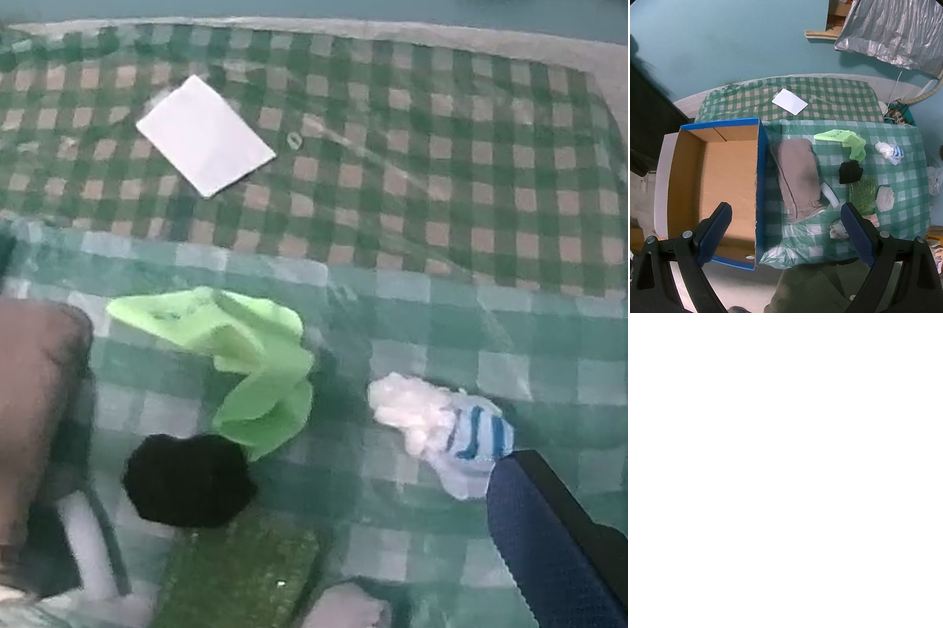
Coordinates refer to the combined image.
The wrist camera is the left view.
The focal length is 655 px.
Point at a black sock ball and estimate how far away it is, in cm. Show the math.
Location: (191, 478)
Edge pixels: (122, 481), (253, 481)
Span in pixels = 253 − 122 = 131 px
True span ≈ 7.1 cm
Distance = focal length × true span ÷ span in pixels = 655 × 7.1 ÷ 131 = 35.5 cm
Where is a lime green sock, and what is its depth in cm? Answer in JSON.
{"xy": [240, 362], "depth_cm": 38.7}
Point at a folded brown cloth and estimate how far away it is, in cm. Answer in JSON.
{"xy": [11, 404], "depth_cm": 36.7}
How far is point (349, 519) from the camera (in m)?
0.35
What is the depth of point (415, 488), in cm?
35.4
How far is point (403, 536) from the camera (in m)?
0.34
